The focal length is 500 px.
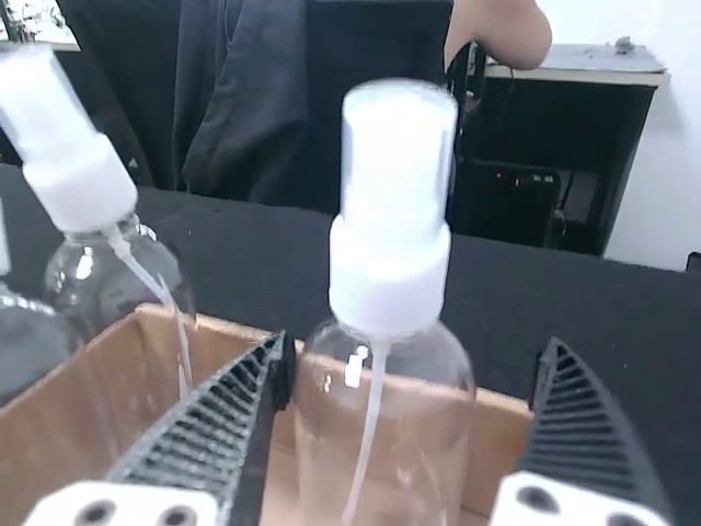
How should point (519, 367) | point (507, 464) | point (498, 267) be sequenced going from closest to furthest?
point (507, 464) → point (519, 367) → point (498, 267)

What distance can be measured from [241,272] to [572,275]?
0.630 feet

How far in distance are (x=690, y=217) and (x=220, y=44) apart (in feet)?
4.647

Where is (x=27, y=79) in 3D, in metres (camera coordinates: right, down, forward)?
(-0.073, -0.041, 0.114)

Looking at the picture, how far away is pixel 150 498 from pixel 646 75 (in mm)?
1560

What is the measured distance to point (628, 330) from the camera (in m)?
0.243

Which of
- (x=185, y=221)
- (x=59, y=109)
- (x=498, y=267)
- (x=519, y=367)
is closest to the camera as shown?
(x=59, y=109)

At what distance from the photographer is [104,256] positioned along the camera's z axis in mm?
144

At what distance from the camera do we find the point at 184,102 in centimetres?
56.1

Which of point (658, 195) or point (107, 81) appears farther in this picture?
point (658, 195)

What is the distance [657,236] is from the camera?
1493mm

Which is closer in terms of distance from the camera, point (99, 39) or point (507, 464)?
point (507, 464)

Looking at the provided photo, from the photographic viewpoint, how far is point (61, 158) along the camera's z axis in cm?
12.5

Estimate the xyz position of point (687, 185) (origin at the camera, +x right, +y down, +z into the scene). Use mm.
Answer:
(949, -196, 1381)

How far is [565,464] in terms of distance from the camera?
0.082 meters

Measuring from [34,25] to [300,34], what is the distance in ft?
6.931

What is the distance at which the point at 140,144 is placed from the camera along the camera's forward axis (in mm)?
649

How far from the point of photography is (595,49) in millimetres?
1485

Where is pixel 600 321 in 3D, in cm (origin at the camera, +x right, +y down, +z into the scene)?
(12.7, 3.2, 24.9)

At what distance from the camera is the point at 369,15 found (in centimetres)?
52.5

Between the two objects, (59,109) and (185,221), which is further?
(185,221)

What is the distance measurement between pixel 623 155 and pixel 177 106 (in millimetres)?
1354

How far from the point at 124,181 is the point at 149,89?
0.523 meters
